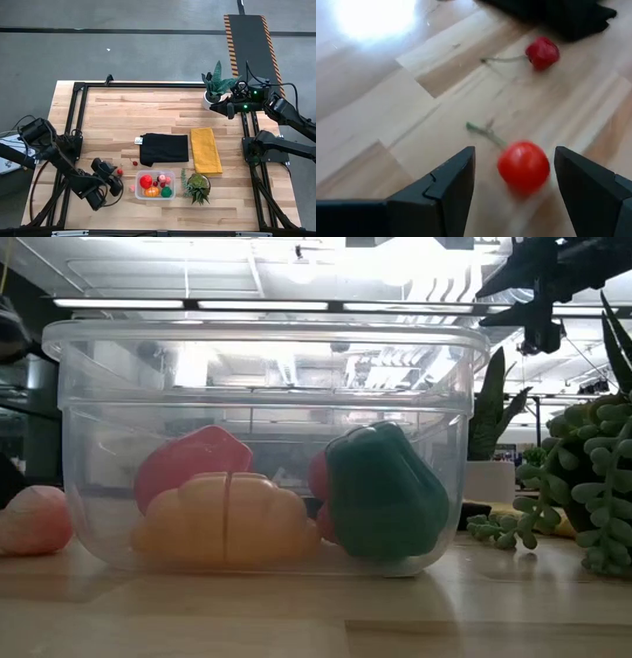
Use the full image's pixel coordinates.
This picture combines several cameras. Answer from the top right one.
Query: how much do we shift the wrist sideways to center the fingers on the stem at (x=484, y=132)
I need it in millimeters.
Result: Maybe 19 mm to the left.
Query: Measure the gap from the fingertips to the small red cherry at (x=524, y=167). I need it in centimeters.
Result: 1.0 cm.
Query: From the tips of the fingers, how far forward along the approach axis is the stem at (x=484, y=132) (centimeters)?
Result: Something like 1.5 cm.
